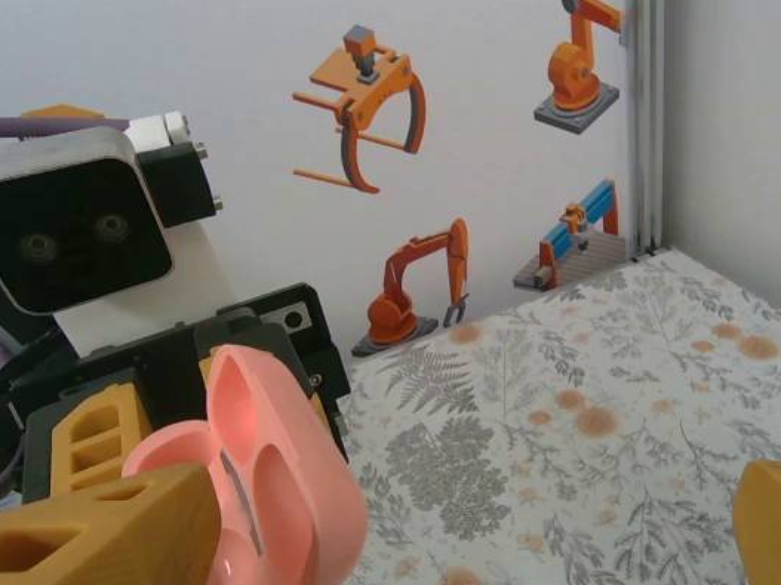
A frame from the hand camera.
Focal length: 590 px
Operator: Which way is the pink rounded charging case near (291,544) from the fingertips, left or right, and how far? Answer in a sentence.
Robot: Measured sideways from the fingers, the position of the pink rounded charging case near (291,544) is 3.1 centimetres left.
